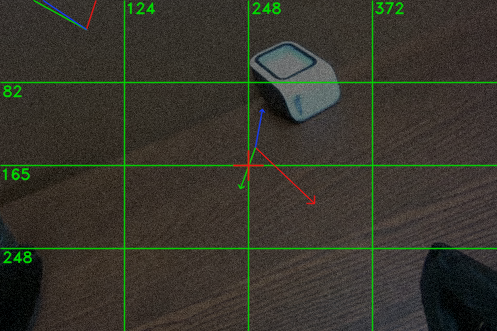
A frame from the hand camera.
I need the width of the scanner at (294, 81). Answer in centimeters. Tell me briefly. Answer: The breadth of the scanner at (294, 81) is about 11.5 cm.
